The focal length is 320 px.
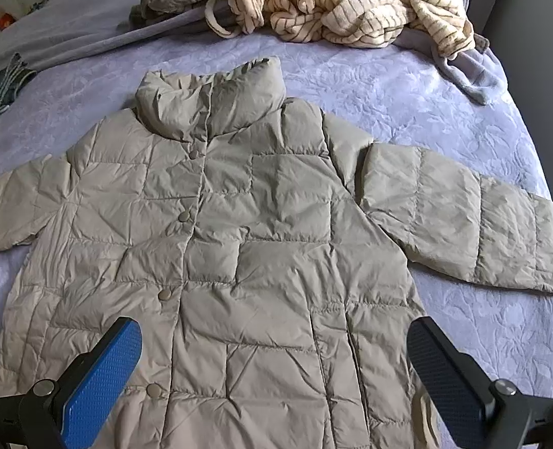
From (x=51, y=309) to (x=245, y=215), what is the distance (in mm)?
292

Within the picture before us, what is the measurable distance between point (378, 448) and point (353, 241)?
22.9 cm

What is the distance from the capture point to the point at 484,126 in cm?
43.7

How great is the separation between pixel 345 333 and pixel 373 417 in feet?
0.31

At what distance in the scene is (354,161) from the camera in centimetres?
40.9

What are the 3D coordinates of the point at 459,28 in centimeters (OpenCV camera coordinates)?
(36.9, -39.9, 47.3)

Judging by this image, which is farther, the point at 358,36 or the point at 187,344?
the point at 358,36

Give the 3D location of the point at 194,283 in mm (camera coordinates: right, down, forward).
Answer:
(-90, 64, 338)

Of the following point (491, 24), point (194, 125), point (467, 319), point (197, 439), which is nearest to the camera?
point (197, 439)

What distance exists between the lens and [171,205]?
0.40 metres

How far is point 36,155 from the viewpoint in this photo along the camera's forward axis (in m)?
0.46

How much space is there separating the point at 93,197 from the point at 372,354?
419 mm

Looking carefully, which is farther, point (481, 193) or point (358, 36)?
point (358, 36)

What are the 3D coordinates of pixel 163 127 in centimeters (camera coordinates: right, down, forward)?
(-16.9, -14.6, 43.9)

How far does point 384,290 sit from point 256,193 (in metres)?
0.20

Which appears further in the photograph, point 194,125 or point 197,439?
point 194,125

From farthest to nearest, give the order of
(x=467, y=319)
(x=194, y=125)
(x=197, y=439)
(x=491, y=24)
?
1. (x=491, y=24)
2. (x=194, y=125)
3. (x=467, y=319)
4. (x=197, y=439)

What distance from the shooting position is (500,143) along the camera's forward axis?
419 millimetres

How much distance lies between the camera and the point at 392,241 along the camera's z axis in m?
0.35

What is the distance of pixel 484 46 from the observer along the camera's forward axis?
499mm

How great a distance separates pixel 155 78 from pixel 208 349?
1.388 feet

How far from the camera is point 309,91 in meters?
0.50

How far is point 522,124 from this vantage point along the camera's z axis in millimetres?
432
